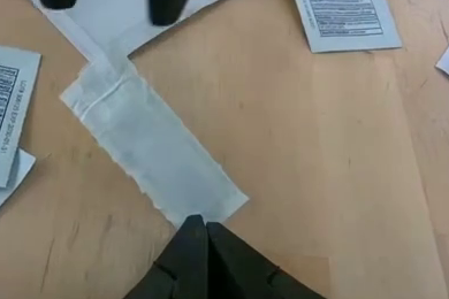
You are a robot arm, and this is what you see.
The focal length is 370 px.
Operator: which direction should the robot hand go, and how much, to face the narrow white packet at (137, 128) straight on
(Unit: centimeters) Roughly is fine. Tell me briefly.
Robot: Approximately 2 cm left and 3 cm up.
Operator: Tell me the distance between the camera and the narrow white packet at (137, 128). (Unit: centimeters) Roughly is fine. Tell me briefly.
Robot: I'd say 12 cm.
